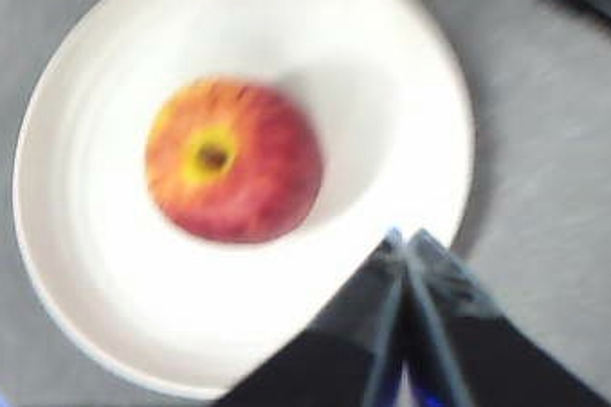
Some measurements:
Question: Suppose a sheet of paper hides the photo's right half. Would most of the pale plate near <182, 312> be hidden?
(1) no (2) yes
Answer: (1)

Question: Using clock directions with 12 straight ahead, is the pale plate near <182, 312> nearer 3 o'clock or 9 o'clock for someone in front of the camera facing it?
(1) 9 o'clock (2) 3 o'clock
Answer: (2)

